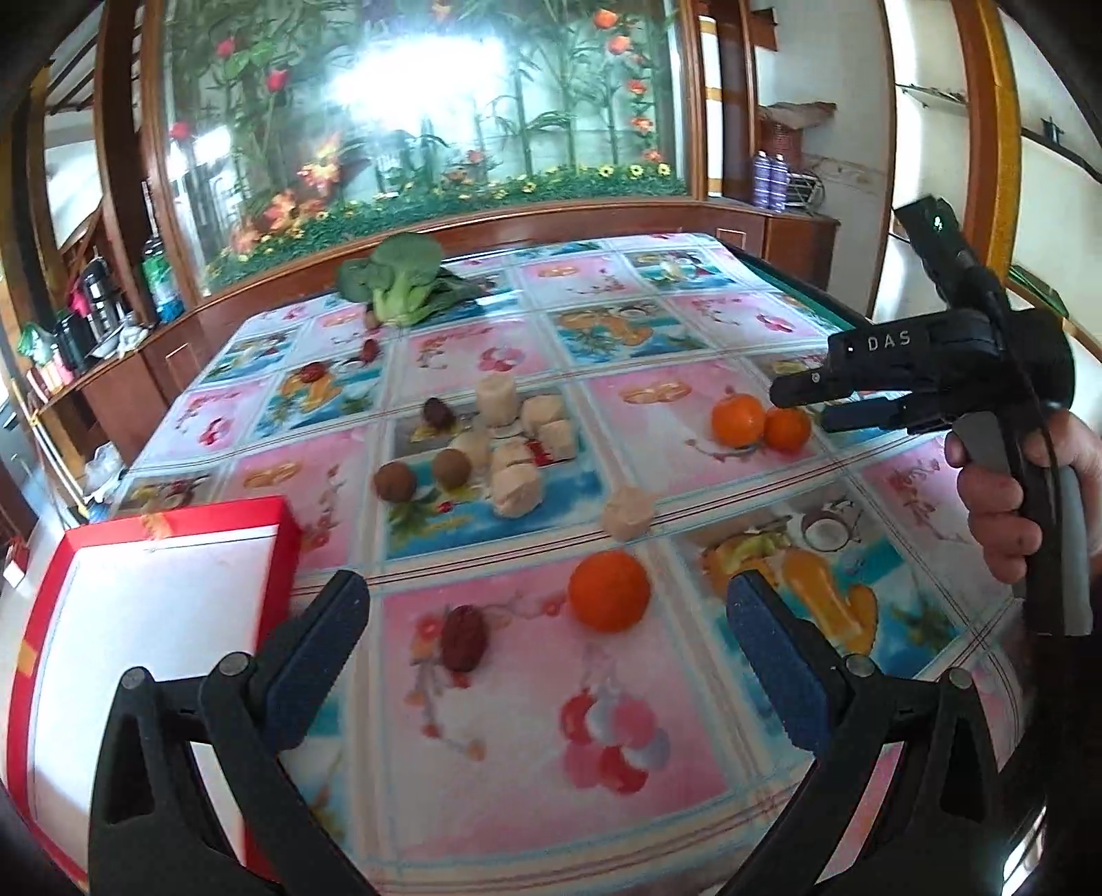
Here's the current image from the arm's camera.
width of the orange at (610, 586)?
(1) 5.0 centimeters
(2) 3.3 centimeters
Answer: (2) 3.3 centimeters
